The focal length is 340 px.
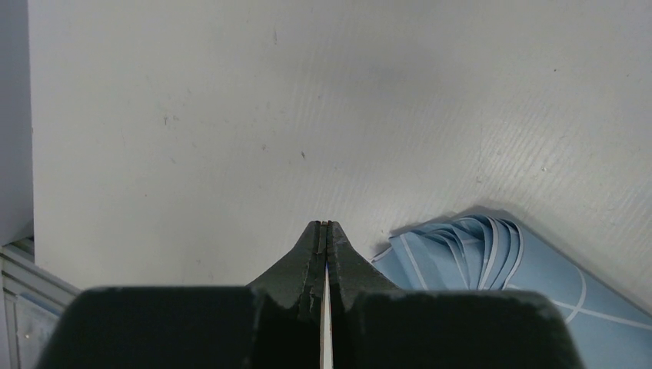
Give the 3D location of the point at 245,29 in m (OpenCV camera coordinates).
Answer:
(-0.072, -0.116, 0.260)

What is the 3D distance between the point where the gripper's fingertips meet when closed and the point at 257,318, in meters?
0.118

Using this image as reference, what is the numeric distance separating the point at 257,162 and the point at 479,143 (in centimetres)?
18.0

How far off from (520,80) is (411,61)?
0.239 feet

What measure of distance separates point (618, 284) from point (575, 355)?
0.278m

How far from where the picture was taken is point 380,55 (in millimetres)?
240

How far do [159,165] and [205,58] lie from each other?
0.382 ft

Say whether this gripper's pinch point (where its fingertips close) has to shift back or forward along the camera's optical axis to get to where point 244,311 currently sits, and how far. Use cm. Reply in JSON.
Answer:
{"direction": "back", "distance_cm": 11.9}

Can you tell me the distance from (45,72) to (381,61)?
1.105 feet

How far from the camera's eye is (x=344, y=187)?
274 millimetres

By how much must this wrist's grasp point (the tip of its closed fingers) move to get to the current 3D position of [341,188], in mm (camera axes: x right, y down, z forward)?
(6, -9, 126)

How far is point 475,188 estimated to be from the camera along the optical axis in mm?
245

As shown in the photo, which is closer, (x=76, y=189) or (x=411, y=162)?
(x=411, y=162)

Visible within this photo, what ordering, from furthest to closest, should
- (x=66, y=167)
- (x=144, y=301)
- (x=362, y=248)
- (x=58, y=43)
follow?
(x=66, y=167) → (x=58, y=43) → (x=362, y=248) → (x=144, y=301)

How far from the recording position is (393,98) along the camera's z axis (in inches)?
9.65

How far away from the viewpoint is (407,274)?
26.1 cm

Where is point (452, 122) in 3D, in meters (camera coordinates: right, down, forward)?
(0.083, -0.039, 0.238)

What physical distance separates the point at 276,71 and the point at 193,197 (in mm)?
149

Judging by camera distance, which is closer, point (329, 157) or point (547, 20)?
point (547, 20)

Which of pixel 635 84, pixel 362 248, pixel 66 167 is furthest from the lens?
pixel 66 167

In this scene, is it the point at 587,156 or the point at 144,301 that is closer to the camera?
the point at 144,301

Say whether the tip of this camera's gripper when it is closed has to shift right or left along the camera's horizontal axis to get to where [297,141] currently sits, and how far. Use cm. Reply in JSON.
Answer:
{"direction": "left", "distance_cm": 3.1}

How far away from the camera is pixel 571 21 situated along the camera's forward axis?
0.671 feet

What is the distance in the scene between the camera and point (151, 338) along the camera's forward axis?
29 millimetres

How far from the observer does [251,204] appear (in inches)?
11.91

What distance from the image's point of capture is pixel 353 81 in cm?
24.9

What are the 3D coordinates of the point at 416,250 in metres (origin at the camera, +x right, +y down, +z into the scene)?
(0.061, 0.056, 0.253)
